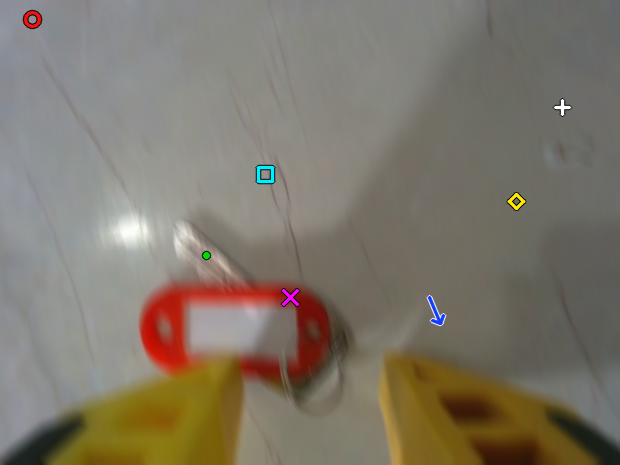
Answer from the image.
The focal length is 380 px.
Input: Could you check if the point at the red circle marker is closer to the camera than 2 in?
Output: No.
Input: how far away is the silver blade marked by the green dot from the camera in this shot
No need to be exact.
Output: Looks like 4 in.
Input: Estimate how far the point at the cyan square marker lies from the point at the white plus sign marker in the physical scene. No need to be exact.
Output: Just about 3 in.
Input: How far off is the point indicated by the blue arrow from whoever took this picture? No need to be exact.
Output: Around 4 in.
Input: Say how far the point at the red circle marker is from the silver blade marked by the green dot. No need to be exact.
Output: I get 4 in.
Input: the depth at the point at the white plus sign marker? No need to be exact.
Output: It's about 4 in away.
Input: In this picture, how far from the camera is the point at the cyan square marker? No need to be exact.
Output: It's 4 in away.
